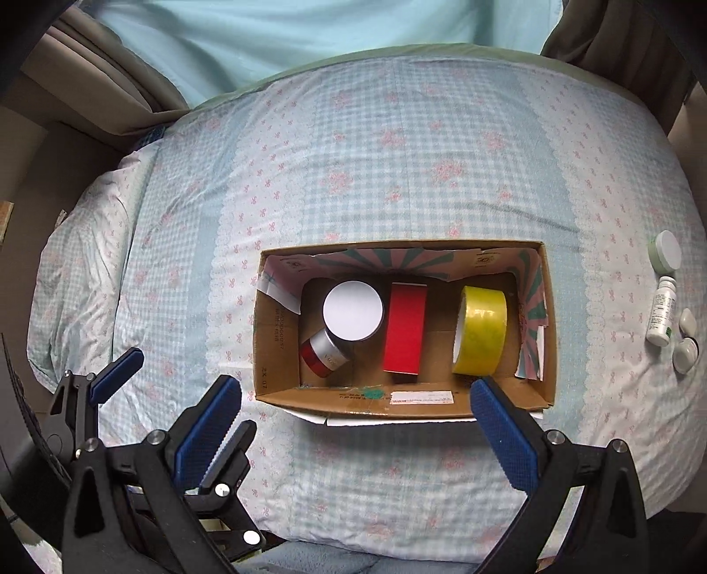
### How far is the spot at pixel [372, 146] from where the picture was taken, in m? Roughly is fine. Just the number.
0.39

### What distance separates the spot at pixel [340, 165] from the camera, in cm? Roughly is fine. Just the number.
40

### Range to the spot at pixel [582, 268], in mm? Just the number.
283

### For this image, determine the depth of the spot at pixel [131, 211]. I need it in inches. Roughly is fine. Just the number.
21

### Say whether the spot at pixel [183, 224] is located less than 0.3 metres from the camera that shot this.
no

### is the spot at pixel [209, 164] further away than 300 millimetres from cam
yes

